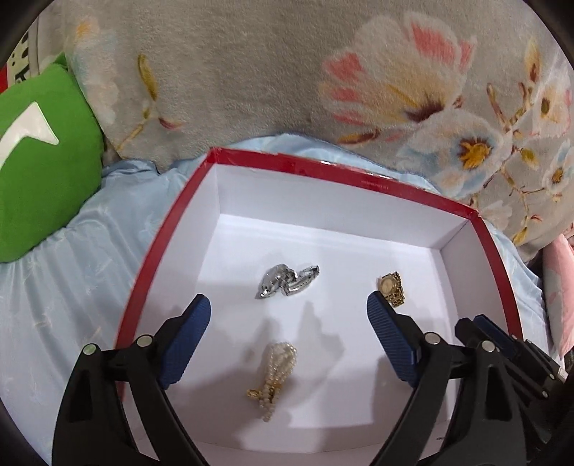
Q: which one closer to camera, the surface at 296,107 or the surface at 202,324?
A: the surface at 202,324
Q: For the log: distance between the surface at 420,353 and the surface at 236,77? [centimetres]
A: 28.5 centimeters
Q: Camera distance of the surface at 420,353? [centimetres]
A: 6.3 centimeters
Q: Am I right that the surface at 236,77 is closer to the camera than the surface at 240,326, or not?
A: no
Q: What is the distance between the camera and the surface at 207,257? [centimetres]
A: 21.3 centimeters
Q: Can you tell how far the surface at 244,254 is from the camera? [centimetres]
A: 22.3 centimeters
